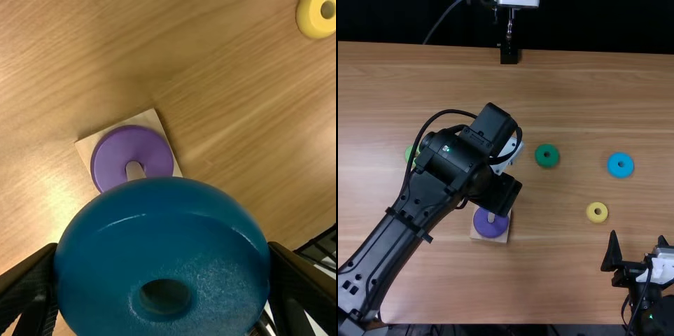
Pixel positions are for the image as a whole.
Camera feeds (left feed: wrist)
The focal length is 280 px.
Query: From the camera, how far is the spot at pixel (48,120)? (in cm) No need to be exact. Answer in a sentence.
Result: The distance between the lens and the spot at pixel (48,120) is 26 centimetres.
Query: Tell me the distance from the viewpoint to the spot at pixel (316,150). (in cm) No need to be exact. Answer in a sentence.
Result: The depth of the spot at pixel (316,150) is 33 centimetres.
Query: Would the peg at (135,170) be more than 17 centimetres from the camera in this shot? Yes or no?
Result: yes
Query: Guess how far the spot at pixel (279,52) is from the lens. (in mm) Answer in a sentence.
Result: Measured from the camera, the spot at pixel (279,52) is 295 millimetres away.
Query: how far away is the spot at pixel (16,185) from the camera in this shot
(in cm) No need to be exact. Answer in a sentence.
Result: The spot at pixel (16,185) has a depth from the camera of 27 centimetres.
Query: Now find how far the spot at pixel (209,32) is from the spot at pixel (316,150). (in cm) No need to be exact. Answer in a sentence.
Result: The Euclidean distance from the spot at pixel (316,150) to the spot at pixel (209,32) measures 19 centimetres.
